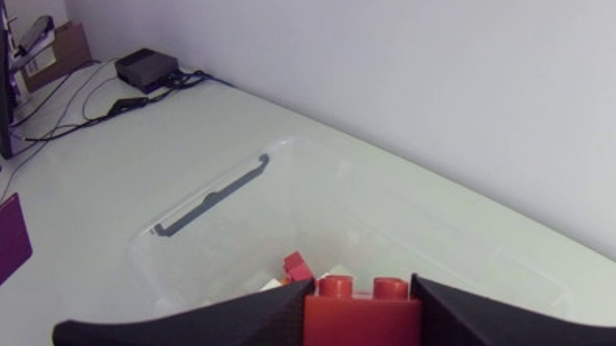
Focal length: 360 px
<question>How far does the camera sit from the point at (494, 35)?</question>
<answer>37.5 centimeters</answer>
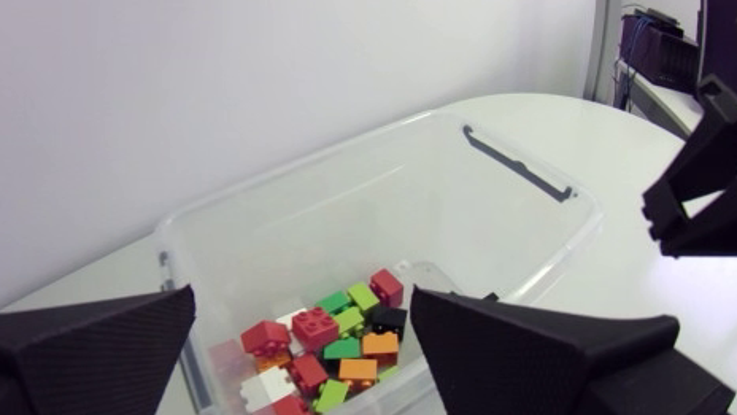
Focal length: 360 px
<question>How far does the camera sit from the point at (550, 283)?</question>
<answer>19.1 centimeters</answer>
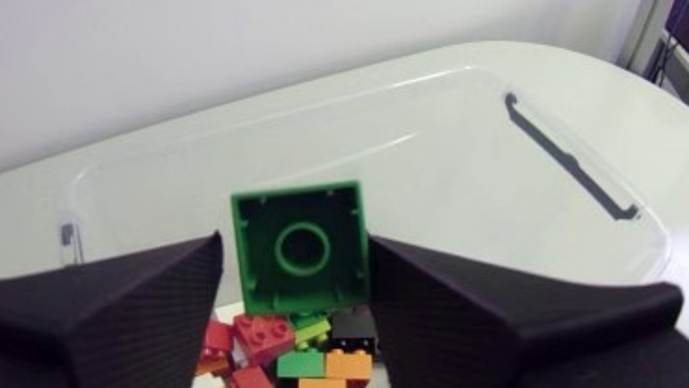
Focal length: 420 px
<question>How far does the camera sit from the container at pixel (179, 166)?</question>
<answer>19.9 centimeters</answer>
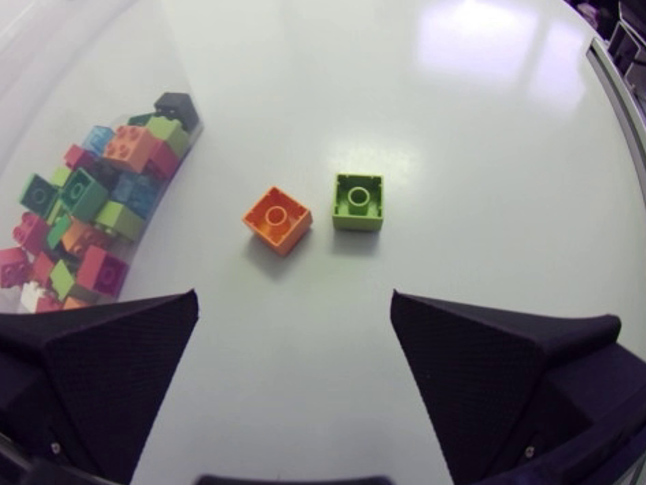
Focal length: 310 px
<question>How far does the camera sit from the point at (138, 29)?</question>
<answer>13.4 centimeters</answer>
